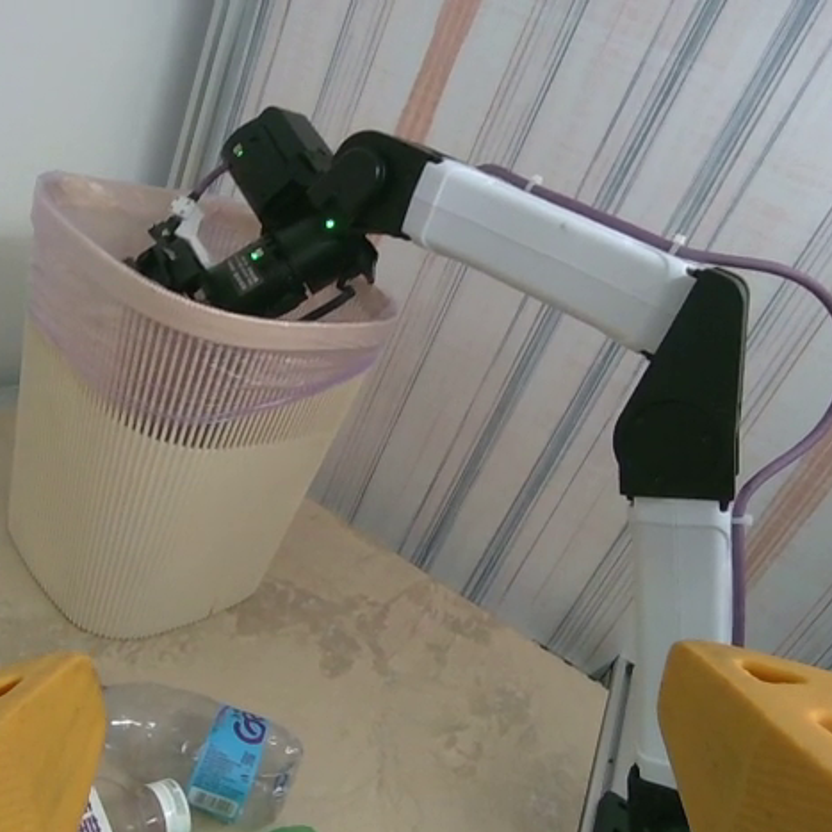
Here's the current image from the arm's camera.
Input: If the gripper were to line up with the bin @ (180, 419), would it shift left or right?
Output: left
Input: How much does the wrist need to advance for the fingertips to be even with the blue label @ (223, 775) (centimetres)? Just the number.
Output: 22.6
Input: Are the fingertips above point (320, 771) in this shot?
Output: yes
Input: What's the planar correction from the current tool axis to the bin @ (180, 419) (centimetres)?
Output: left 12.5, then down 12.4
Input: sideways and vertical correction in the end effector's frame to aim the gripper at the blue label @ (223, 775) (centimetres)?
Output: left 9.5, then down 32.2
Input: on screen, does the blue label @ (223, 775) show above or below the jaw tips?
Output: below
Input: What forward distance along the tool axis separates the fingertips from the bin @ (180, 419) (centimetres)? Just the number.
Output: 33.7
